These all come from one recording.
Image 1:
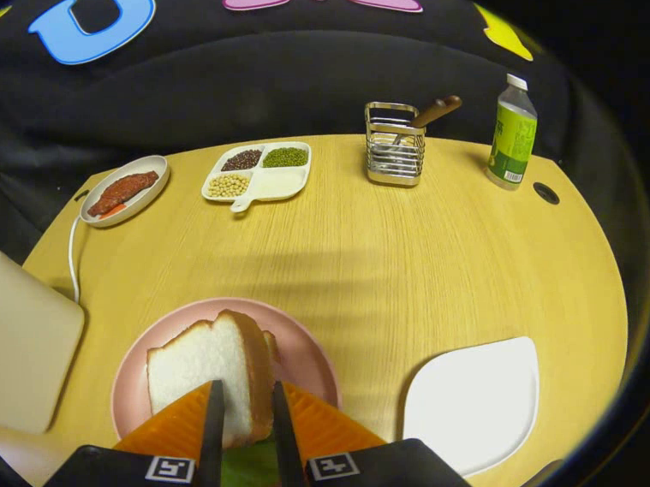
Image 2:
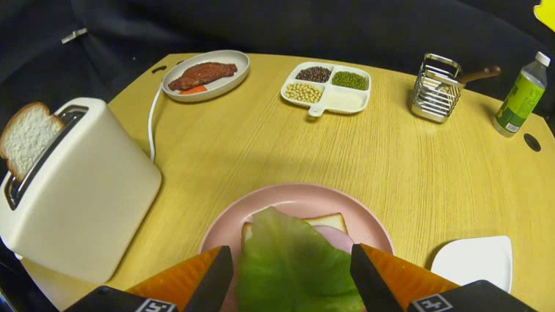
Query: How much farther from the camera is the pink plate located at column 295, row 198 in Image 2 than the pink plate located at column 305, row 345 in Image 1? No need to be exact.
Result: 0.07 m
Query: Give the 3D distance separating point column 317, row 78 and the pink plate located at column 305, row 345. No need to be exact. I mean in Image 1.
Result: about 0.52 m
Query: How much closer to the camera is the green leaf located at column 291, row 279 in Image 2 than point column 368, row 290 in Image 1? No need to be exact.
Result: 0.08 m
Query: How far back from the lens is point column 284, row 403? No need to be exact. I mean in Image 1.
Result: about 0.11 m
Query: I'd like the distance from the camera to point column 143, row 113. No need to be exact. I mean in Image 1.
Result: about 0.48 m
